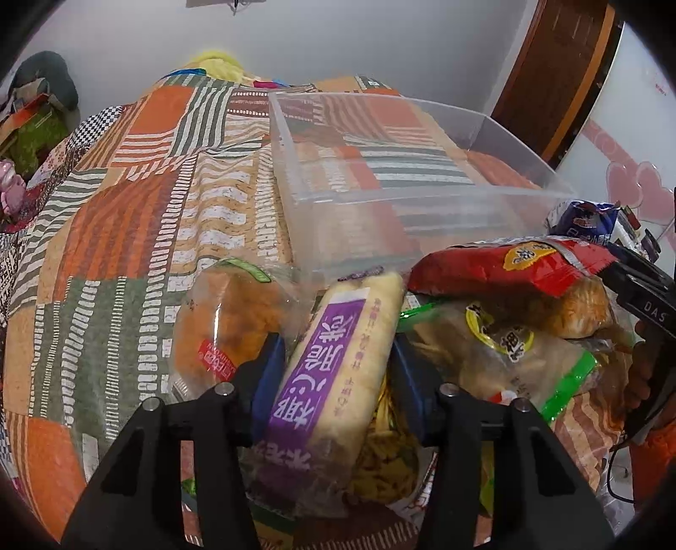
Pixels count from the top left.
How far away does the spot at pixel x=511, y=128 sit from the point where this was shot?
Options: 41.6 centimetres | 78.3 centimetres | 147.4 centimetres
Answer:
147.4 centimetres
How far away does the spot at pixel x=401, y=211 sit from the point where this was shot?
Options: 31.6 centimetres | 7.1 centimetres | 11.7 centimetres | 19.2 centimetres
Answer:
11.7 centimetres
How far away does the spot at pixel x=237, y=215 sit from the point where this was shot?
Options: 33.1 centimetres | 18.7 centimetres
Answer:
18.7 centimetres
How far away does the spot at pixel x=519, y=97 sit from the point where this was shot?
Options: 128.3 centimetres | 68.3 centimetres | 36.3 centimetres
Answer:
128.3 centimetres
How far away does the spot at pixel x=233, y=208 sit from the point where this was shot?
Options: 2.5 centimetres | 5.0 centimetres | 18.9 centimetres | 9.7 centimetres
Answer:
18.9 centimetres
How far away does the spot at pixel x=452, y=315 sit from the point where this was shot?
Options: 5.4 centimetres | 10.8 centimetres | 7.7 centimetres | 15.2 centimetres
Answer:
10.8 centimetres
